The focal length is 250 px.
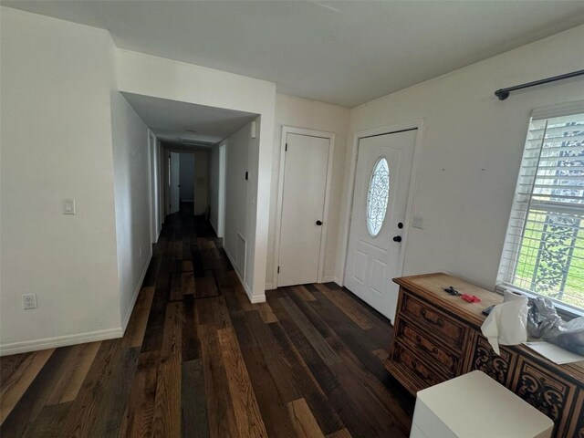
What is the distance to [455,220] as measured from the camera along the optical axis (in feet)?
6.71

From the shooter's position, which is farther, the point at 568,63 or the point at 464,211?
the point at 464,211

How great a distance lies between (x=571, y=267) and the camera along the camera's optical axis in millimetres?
1449

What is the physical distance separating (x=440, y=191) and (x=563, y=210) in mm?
785

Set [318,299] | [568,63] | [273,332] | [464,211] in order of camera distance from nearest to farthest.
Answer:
[568,63]
[464,211]
[273,332]
[318,299]

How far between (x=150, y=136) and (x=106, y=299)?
2908 millimetres

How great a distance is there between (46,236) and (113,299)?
679 millimetres

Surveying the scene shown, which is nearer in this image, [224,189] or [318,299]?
[318,299]

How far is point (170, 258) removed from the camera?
4.19 metres

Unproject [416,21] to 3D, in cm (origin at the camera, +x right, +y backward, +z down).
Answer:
(74, -149, -117)

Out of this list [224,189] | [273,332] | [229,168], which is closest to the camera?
[273,332]

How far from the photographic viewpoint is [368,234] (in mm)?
3025

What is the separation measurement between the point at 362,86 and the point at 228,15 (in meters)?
1.47

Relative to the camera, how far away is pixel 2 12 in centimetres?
160

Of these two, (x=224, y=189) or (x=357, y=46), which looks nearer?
(x=357, y=46)

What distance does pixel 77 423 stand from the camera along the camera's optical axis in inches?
56.1

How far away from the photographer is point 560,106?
1477mm

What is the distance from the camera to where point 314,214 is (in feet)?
11.0

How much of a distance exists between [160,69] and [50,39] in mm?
688

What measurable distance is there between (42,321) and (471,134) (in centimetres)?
360

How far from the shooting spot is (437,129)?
2.21m

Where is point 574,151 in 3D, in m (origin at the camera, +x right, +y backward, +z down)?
(1.62, -1.45, -0.38)

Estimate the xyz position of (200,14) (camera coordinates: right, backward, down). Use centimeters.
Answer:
(-57, -157, -127)
